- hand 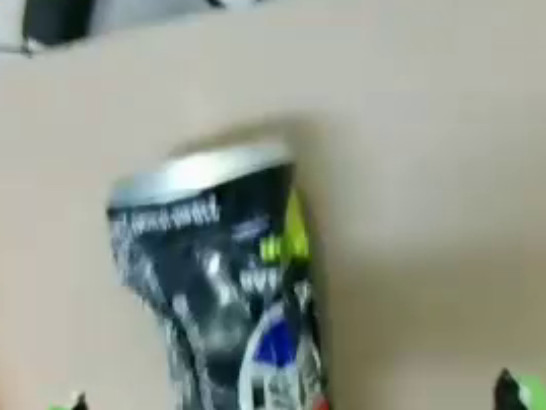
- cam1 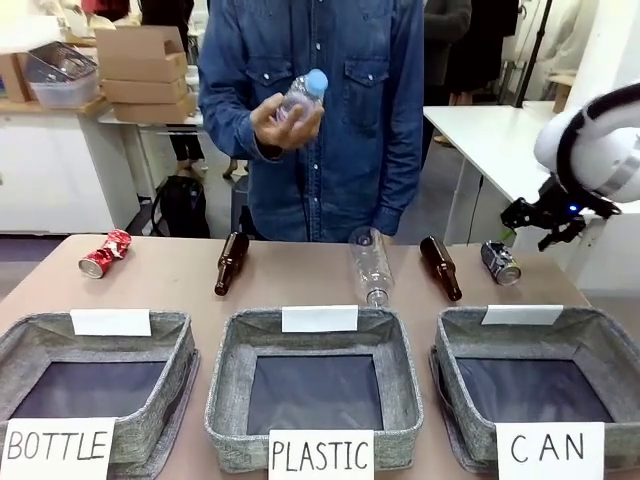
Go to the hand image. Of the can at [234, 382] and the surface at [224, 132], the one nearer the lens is the can at [234, 382].
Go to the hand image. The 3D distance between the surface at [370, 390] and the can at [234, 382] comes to 6 cm.
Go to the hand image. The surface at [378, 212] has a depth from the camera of 20 cm.
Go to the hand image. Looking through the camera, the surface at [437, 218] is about 19 cm away.
